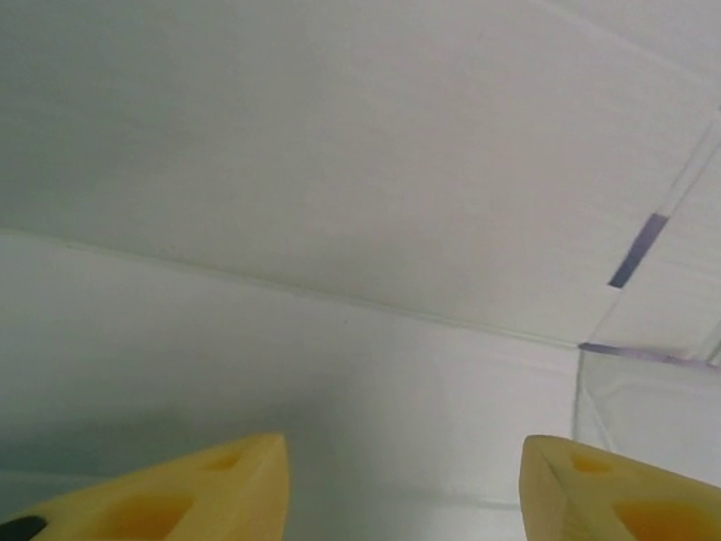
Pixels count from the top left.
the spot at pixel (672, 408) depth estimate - 0.163 m.
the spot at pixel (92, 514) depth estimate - 0.068 m.
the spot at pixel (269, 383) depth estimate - 0.115 m.
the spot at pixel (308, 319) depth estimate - 0.120 m.
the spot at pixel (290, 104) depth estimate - 0.102 m.
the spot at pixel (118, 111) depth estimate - 0.096 m.
